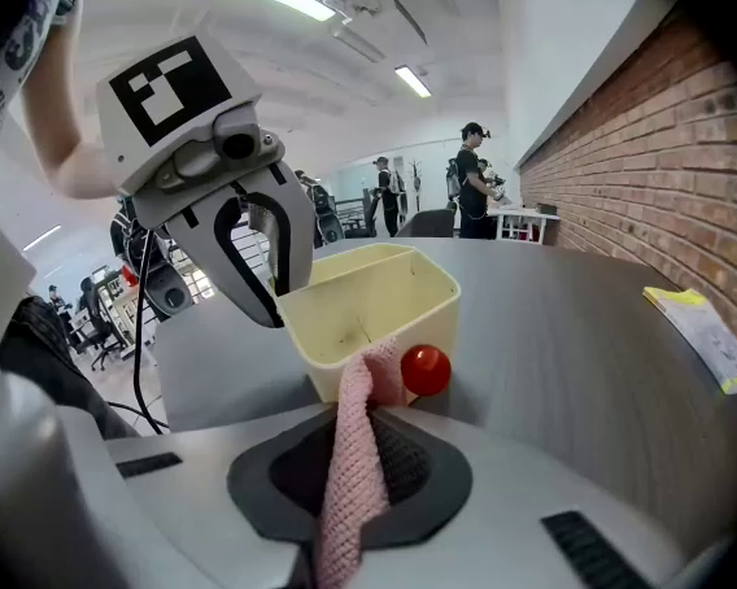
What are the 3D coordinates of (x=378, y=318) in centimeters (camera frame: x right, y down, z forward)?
(0.9, 2.3, 18.4)

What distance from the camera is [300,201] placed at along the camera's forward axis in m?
0.123

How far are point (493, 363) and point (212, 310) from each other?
54.1 centimetres

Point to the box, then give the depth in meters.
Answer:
[374,305], 0.177 meters

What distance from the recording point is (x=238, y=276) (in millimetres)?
106

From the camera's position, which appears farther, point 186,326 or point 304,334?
point 186,326

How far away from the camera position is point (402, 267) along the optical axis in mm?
179

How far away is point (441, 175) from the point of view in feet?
13.623

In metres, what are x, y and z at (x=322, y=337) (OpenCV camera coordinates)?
(-0.038, 0.036, 0.158)

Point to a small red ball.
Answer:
[426,370]

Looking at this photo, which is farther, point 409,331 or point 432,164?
point 432,164

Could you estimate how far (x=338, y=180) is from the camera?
16.269 ft

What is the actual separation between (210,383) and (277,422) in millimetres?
192

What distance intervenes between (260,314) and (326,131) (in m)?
6.113

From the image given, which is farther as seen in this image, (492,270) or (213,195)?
(492,270)

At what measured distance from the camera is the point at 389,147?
4.381m

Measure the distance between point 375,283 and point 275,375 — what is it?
0.483 ft

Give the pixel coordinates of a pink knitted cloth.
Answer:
(357, 468)

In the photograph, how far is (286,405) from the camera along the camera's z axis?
0.506 ft

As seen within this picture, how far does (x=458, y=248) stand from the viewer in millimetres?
533
